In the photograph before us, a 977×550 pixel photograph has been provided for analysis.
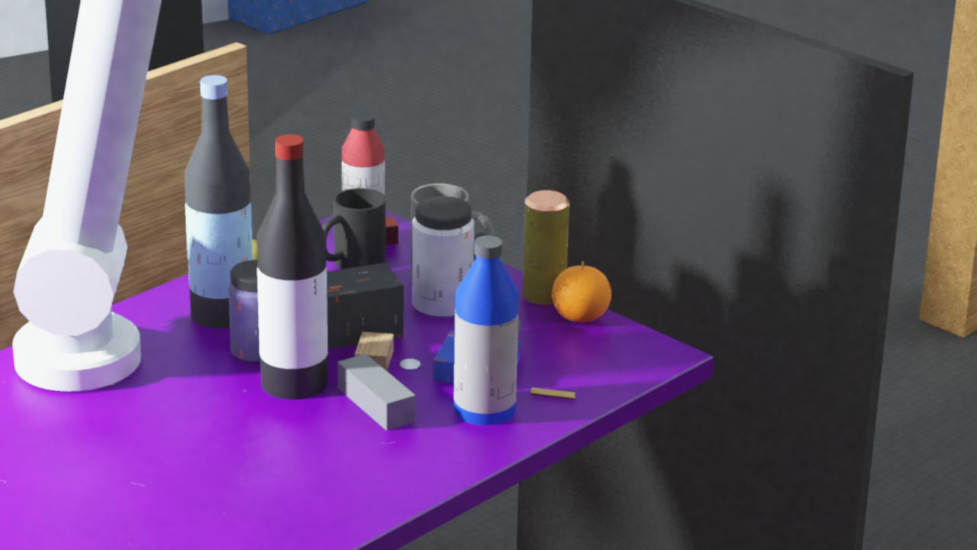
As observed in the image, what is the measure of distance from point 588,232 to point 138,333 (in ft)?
2.696

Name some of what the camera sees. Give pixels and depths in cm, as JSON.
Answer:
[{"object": "coin", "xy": [410, 364], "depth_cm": 270.0}, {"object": "can", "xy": [544, 244], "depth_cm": 279.7}]

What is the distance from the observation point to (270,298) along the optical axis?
2.577 m

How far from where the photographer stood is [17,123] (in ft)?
9.655

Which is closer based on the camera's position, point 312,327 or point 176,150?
point 312,327

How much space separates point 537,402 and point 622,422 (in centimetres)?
9.9

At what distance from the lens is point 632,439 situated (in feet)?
11.058

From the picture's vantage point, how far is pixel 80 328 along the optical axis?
2.607 meters

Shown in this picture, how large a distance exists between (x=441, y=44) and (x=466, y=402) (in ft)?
10.031

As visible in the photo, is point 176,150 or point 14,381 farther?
point 176,150

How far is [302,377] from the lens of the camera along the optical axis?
261.7 centimetres

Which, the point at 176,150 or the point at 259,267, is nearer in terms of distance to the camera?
the point at 259,267

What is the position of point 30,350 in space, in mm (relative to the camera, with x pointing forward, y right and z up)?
(2647, -518, -85)

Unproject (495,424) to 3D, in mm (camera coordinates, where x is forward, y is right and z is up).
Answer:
(2588, 8, -165)

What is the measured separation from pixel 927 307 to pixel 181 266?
1655 mm

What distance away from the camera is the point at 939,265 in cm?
428.3

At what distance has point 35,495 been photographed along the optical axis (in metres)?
2.442

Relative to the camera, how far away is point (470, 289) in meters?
2.526
